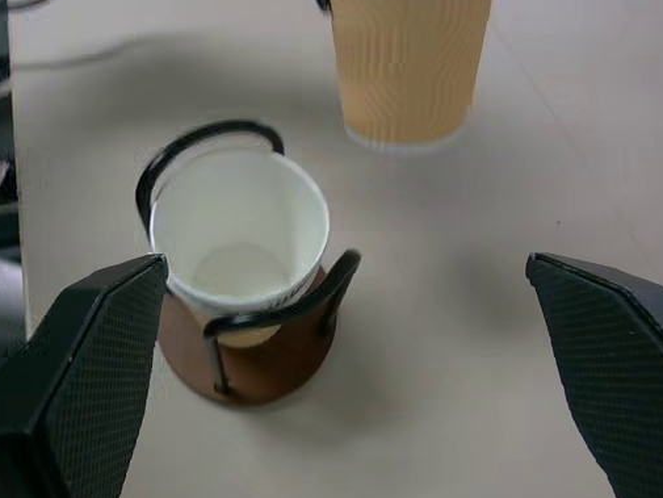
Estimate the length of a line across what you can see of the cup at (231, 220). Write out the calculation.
Real size ≈ 7.6 cm
Opposite edges: (151, 248), (320, 190)
Size in the image = √((320 - 151)² + (248 - 190)²) = 179 px
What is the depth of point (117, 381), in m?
0.075
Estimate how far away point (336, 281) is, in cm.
18.4
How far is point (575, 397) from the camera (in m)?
0.087
